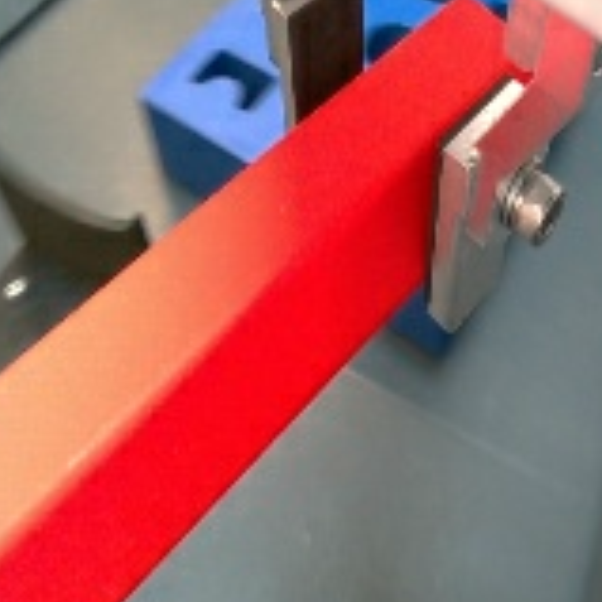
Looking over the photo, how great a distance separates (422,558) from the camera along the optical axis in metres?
0.28

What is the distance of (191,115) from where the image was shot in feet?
1.25

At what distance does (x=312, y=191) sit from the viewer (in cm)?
11.5

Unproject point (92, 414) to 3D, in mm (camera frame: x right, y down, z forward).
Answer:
(-33, 14, 98)

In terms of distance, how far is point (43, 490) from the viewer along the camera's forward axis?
0.307ft

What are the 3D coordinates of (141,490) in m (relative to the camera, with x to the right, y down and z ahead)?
(-0.027, 0.024, 0.103)

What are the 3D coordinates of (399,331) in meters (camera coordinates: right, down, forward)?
(0.059, 0.014, 0.346)

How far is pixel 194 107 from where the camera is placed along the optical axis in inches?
15.14

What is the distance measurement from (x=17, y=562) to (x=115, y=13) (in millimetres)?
505

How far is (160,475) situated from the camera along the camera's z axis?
104 mm

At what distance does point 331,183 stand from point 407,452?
0.714 feet

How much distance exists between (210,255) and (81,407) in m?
0.03

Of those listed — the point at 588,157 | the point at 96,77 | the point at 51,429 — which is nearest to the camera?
the point at 51,429

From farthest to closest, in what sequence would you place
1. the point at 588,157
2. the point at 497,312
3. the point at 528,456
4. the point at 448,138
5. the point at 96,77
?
the point at 96,77, the point at 588,157, the point at 497,312, the point at 528,456, the point at 448,138

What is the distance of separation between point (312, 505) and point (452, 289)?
0.651ft

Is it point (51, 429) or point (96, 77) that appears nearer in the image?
point (51, 429)

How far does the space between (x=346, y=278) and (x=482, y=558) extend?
0.21 meters

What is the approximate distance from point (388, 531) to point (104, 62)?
372 millimetres

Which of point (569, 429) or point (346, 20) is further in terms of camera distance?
point (569, 429)

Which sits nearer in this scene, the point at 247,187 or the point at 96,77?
the point at 247,187

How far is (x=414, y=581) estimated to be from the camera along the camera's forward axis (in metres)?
0.28

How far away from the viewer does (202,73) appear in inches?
16.06

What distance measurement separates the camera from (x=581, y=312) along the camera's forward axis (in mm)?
344
